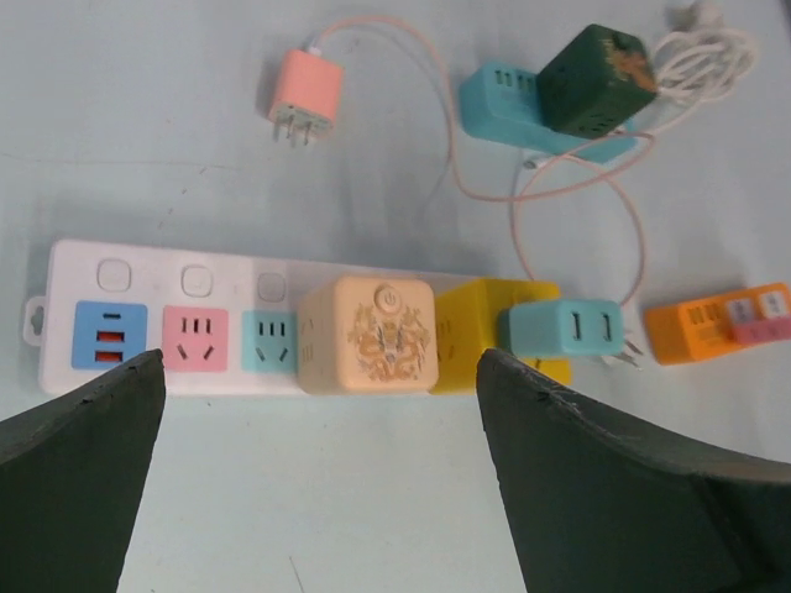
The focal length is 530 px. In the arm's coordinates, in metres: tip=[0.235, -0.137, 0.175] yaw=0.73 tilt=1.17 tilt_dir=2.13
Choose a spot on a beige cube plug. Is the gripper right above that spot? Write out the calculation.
Beige cube plug: pixel (366, 315)
Spot straight below the gripper: (211, 406)
Offset right in the image ≈ 0.057 m
Offset up in the image ≈ 0.038 m
Image right, in the arm's axes = (cos(yaw), sin(yaw)) = (cos(0.73), sin(0.73)) = (0.745, 0.667)
Image up, in the arm's axes = (-sin(yaw), cos(yaw)) = (-0.667, 0.745)
Move = offset right · image right + offset up · image up = 0.057 · (0.745, 0.667) + 0.038 · (-0.667, 0.745) = (0.017, 0.066) m
Goal = tip + move = (0.235, -0.137) + (0.017, 0.066) = (0.252, -0.071) m
Length of the move = √(0.017² + 0.066²) = 0.068 m
Lined up (within 0.02 m)? 0.068 ≥ 0.02, so no
